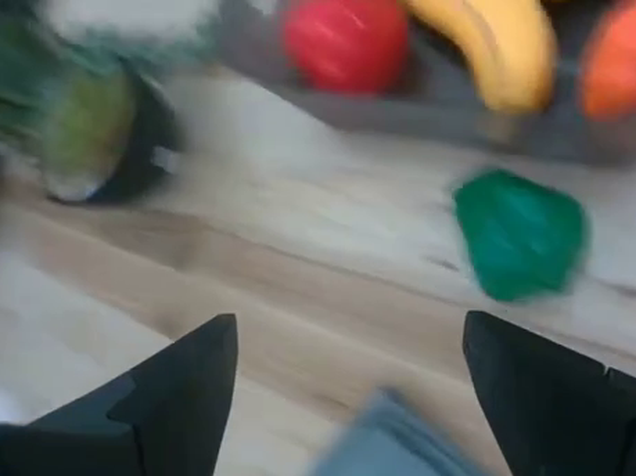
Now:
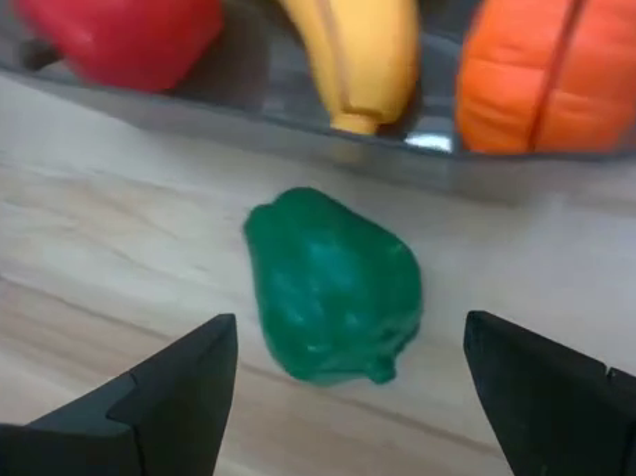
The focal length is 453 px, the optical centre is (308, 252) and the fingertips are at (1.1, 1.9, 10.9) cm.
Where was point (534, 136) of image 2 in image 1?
out of view
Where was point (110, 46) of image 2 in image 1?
[347, 70]
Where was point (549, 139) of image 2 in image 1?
out of view
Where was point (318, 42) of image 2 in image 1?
[479, 54]
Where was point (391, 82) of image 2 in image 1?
[535, 83]
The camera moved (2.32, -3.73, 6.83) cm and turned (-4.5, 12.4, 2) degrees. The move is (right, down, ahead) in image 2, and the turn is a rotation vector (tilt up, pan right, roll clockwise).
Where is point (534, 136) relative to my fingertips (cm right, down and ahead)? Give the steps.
Match in image 1: out of view, so can't triangulate
Depth ≈ 9.6 cm
Right of the camera = (x - centre x) × depth / focal length = (534 - 308) × 9.6 / 453 = 4.8 cm
Down from the camera = (y - centre y) × depth / focal length = (136 - 252) × 9.6 / 453 = -2.5 cm
From the fingertips = (right, down, depth) - fingertips = (4.8, -2.5, 9.6) - (1.1, 1.9, 10.9) = (3.7, -4.4, -1.3) cm
Between the fingers? no
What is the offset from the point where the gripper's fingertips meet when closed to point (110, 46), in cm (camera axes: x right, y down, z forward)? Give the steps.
Match in image 1: (347, 70)
Lens distortion: small
Without the rotation = (347, 70) rotated by (4.5, -12.4, -2) degrees = (241, 26)
Disparity in x = 241 - 110 = 131 px
Pixels from centre = 241 - 308 = -67 px
Depth = (focal length × move right - pixels from centre × move ahead) / disparity = (453 × 2.32 - (-67) × 6.83) / 131 = (1050.96 - (-457.61)) / 131 = 1508.57 / 131 = 11.5 cm
Right of the camera = (x - centre x) × depth / focal length = (110 - 308) × 11.5 / 453 = -5.0 cm
Down from the camera = (y - centre y) × depth / focal length = (46 - 252) × 11.5 / 453 = -5.2 cm
From the fingertips = (right, down, depth) - fingertips = (-5.0, -5.2, 11.5) - (1.1, 1.9, 10.9) = (-6.1, -7.1, 0.6) cm
Between the fingers? no
